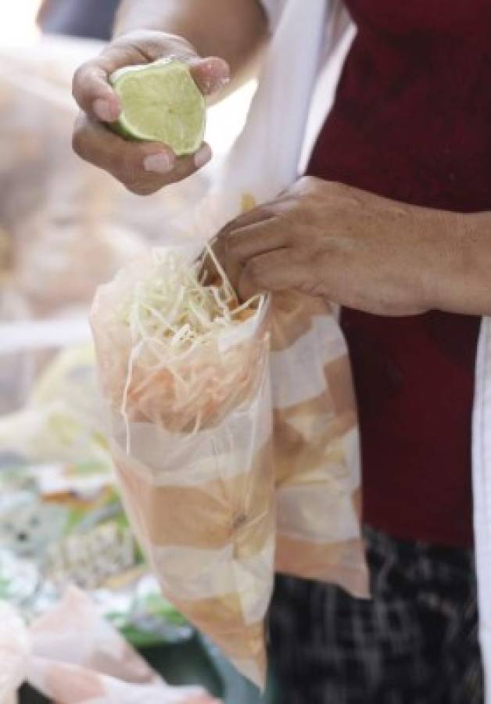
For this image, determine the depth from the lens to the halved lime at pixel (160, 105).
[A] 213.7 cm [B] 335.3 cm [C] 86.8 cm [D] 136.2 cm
C
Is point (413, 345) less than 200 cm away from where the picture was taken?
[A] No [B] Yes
B
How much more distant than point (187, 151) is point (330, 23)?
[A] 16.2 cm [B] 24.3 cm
A
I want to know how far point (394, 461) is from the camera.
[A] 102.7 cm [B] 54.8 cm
A
